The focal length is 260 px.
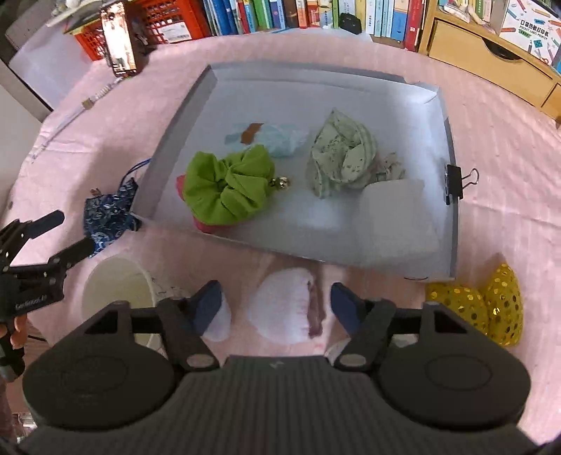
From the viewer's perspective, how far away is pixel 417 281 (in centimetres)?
17.7

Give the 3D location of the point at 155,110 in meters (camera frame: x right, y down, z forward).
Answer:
(-0.174, -0.163, 0.320)

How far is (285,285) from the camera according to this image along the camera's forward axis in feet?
0.695

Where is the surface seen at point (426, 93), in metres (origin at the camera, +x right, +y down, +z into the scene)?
(0.175, -0.154, 0.244)

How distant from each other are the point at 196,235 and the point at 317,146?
140 mm

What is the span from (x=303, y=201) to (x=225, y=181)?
0.237 feet

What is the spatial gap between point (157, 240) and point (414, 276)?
0.782 ft

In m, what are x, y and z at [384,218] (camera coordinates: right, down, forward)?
(0.071, -0.004, 0.163)

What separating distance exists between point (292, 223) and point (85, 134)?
39.1cm

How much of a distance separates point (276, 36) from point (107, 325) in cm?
45.1

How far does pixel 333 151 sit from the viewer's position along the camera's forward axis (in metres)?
0.201

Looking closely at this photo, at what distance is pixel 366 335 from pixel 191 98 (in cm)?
30.9

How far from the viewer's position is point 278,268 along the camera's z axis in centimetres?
22.1

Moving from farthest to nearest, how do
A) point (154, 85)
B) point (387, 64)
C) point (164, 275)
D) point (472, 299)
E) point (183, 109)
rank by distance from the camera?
point (154, 85) > point (387, 64) > point (183, 109) > point (164, 275) > point (472, 299)

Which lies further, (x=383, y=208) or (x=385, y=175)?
(x=385, y=175)

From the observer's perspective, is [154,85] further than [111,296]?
Yes

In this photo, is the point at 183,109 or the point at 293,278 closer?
the point at 293,278

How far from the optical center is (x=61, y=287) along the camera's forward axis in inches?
6.35

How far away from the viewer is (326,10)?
0.318m

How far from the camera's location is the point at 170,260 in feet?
0.782

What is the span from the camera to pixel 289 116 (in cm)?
27.2

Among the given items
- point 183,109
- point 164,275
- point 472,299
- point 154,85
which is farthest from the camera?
point 154,85

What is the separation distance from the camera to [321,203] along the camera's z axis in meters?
0.232
